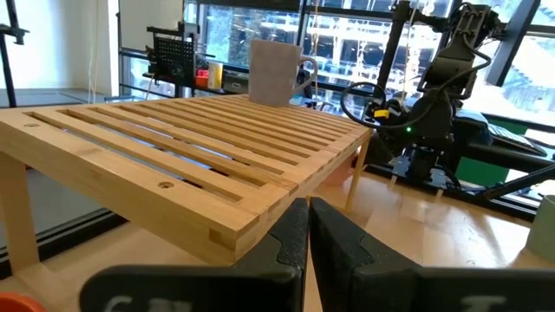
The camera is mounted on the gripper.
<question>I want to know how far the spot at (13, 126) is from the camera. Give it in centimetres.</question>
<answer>19.5 centimeters.</answer>
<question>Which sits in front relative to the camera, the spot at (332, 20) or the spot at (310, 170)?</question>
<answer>The spot at (310, 170).</answer>
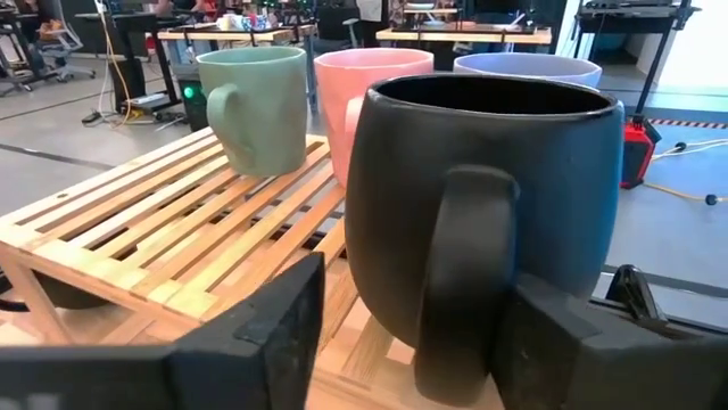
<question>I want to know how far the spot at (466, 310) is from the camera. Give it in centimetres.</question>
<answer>7.9 centimeters.</answer>
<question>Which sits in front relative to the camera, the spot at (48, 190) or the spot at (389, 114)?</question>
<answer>The spot at (389, 114).</answer>
